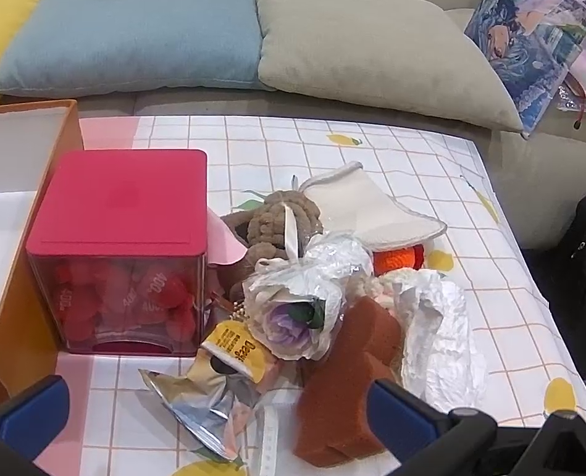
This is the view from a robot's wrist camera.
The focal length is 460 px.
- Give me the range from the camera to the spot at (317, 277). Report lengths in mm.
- about 311 millimetres
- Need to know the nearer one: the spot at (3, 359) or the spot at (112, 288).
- the spot at (3, 359)
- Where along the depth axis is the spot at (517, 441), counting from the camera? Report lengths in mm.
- about 81 millimetres
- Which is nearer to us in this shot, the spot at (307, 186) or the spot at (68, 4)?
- the spot at (307, 186)
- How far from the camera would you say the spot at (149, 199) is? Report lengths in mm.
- about 306 millimetres
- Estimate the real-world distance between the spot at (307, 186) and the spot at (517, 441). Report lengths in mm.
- about 423 millimetres
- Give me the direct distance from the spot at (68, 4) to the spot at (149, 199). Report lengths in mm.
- about 586 millimetres
